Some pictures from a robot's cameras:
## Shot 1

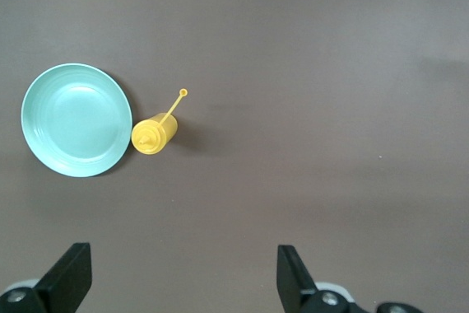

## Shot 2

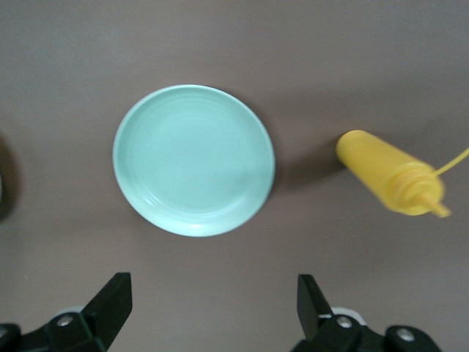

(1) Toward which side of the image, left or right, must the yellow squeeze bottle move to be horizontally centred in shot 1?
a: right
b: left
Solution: a: right
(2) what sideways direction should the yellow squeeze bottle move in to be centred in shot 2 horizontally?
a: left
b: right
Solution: a: left
